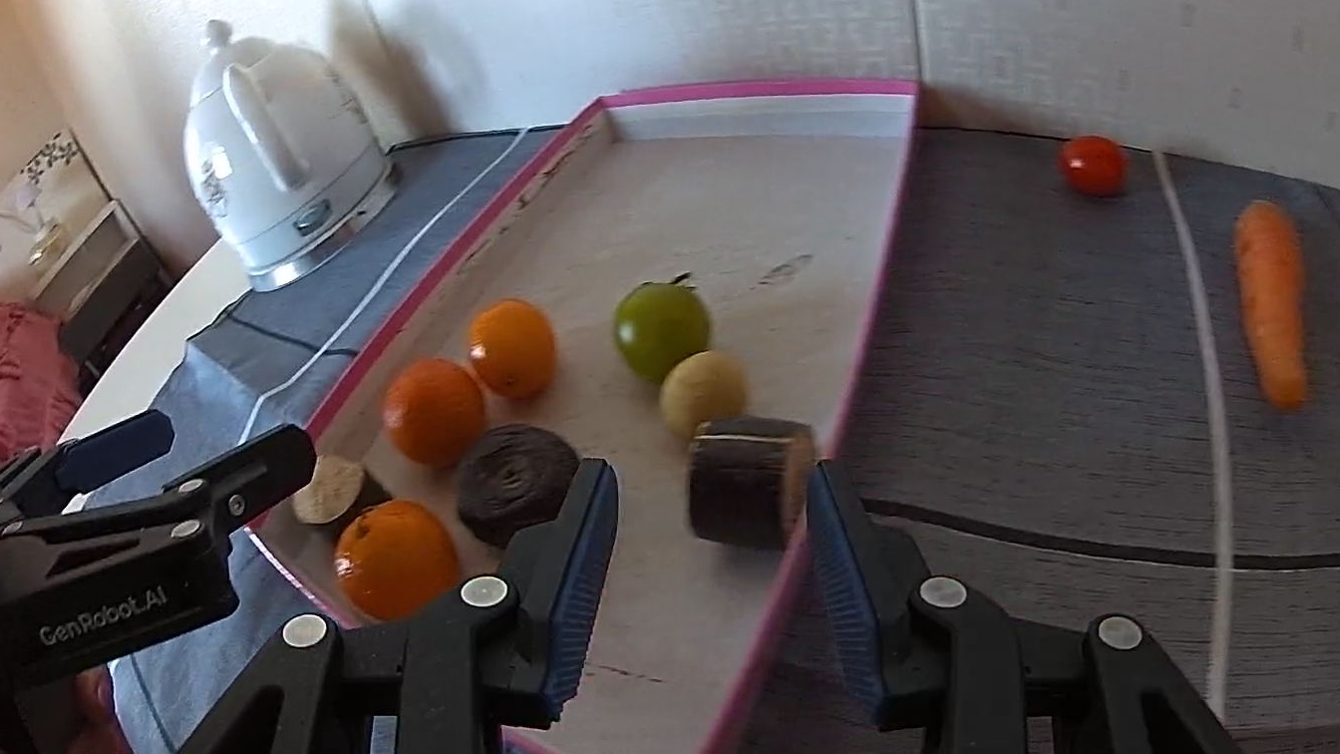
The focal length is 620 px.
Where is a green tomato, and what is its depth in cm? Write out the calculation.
Location: (663, 323)
Edge pixels: (620, 351), (702, 303)
Size in the image = sqrt((702 - 620)^2 + (351 - 303)^2) = 95 px
Physical size: about 3.1 cm
Depth = focal length * physical size / size in the image = 620 * 3.1 / 95 = 20.2 cm
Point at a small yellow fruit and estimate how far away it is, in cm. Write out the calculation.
Location: (708, 387)
Edge pixels: (661, 412), (744, 371)
Size in the image = sqrt((744 - 661)^2 + (412 - 371)^2) = 93 px
Physical size: about 2.8 cm
Depth = focal length * physical size / size in the image = 620 * 2.8 / 93 = 18.7 cm
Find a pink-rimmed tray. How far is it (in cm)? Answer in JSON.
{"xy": [763, 193], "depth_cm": 28.1}
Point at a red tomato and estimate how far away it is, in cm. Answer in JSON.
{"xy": [1090, 162], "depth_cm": 21.6}
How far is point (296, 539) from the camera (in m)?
0.188
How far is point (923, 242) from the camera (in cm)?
23.1
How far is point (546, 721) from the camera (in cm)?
6.4
